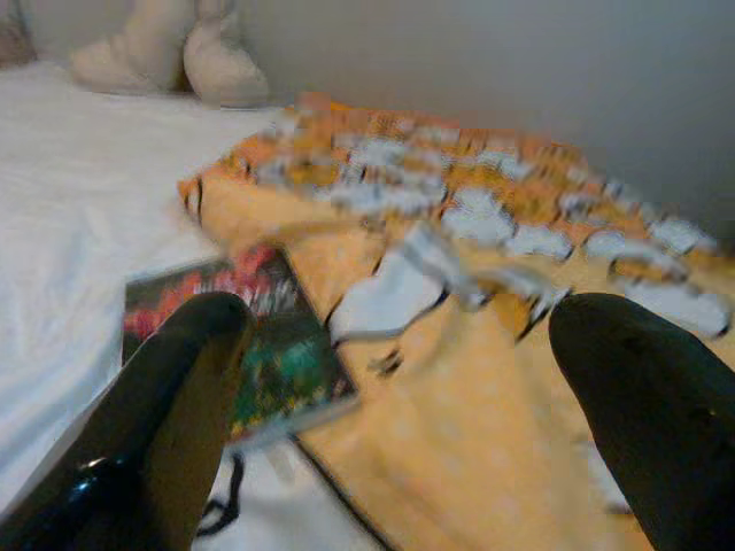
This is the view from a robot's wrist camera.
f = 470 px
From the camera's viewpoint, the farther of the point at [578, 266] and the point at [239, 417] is the point at [578, 266].
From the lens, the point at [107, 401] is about 6.4 cm away.
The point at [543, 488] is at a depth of 23.3 cm.
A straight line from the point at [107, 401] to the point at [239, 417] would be 22.3 cm long.
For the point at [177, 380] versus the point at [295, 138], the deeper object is the point at [295, 138].
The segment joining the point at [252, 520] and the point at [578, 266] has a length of 46.6 cm.
